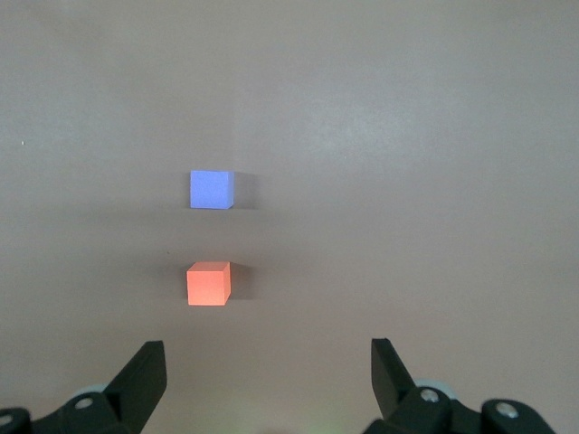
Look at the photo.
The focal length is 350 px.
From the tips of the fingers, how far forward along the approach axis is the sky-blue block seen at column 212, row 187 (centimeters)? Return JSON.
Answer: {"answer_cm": 40.4}
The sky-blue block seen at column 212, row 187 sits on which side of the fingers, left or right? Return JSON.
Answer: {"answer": "left"}
